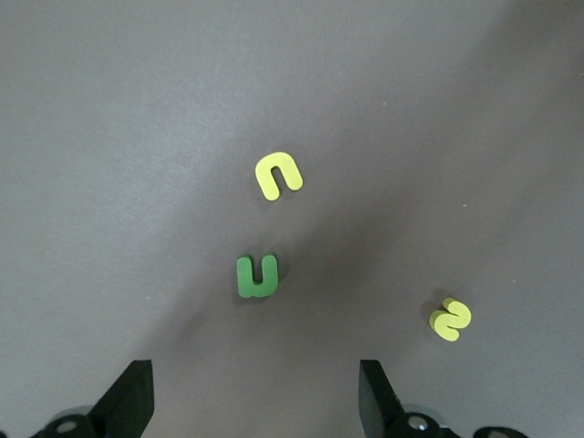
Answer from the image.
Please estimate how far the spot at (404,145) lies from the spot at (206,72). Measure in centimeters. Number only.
12.2
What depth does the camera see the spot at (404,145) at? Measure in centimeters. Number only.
23.8
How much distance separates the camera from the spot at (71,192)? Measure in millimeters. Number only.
217
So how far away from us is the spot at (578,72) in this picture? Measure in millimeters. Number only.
246
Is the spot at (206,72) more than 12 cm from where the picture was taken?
yes
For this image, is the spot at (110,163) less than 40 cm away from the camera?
yes
